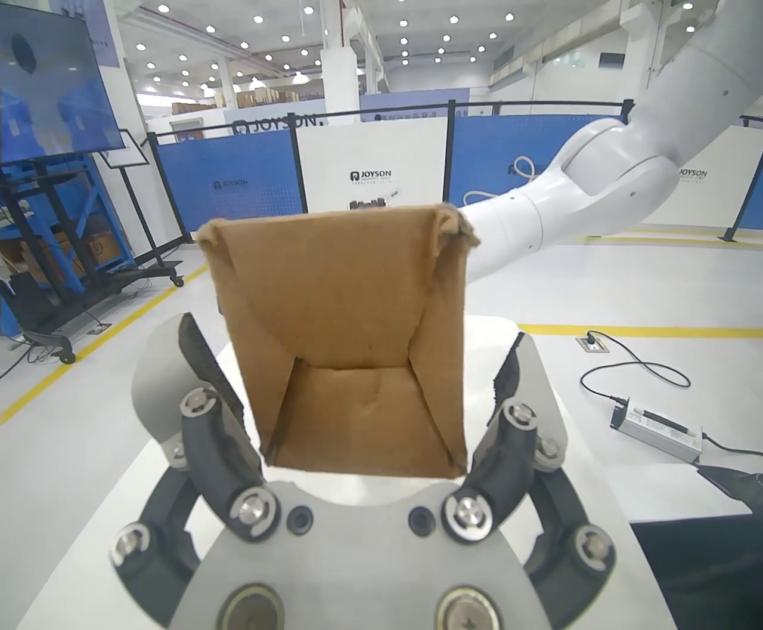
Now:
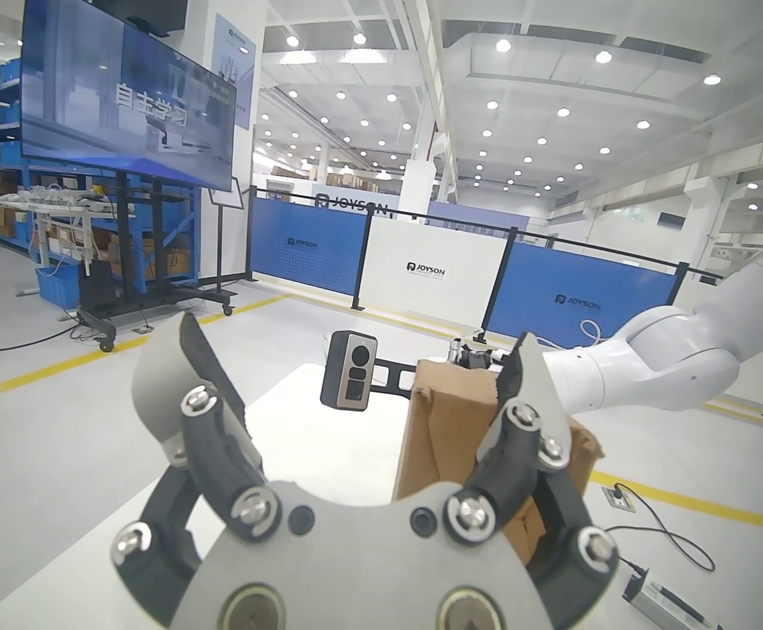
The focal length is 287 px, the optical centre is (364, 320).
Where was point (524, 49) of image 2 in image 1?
out of view
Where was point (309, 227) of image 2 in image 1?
[233, 163]
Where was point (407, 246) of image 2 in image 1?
[345, 153]
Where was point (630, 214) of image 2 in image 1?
[570, 61]
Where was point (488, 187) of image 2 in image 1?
[418, 62]
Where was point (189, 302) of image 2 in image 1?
[133, 286]
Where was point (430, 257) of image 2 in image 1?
[372, 160]
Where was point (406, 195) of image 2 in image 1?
[331, 95]
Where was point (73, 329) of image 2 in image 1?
[27, 353]
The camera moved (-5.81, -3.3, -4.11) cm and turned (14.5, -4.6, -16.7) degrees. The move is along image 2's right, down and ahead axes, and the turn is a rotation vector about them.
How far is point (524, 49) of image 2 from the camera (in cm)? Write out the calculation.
Match in image 1: out of view, so can't triangulate
Estimated depth ≈ 367.5 cm
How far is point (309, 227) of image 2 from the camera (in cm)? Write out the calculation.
Match in image 1: (233, 163)
Lens distortion: small
Corrected for the turn = (233, 163) rotated by (-14.5, 4.6, 16.7) degrees = (306, 226)
Shift in x = 306 - 309 = -3 px, too small to triangulate
Estimated depth ≈ 323.1 cm
